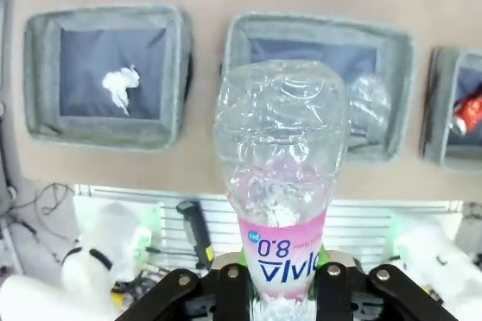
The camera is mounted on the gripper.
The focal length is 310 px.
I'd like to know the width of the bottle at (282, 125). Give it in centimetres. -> about 3 cm
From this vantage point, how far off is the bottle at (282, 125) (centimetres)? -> about 9 cm
